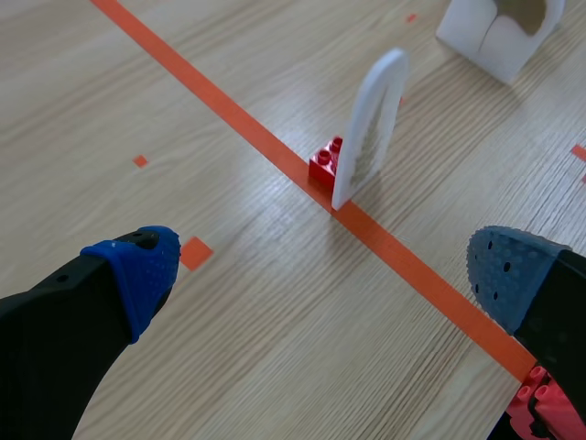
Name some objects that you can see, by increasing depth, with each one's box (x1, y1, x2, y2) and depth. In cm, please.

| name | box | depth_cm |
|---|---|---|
| red toy brick | [506, 367, 586, 440] | 19.5 |
| white curved block | [332, 49, 408, 210] | 21.5 |
| red toy brick | [309, 137, 342, 192] | 26.4 |
| white curved block | [437, 0, 565, 83] | 31.9 |

